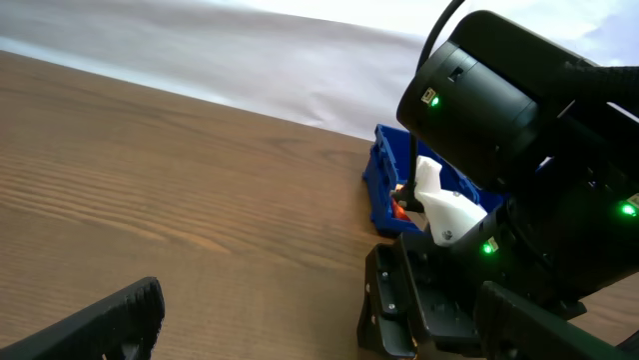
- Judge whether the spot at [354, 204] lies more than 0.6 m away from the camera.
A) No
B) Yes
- A) No
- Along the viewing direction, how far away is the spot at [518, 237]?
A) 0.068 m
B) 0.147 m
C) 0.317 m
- B) 0.147 m
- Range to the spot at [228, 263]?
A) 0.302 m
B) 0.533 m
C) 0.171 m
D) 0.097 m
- A) 0.302 m
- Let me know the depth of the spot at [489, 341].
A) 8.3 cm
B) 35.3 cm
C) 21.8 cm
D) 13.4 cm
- A) 8.3 cm
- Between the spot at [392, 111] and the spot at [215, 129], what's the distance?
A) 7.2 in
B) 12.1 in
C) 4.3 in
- B) 12.1 in
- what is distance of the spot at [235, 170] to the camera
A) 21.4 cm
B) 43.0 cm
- B) 43.0 cm
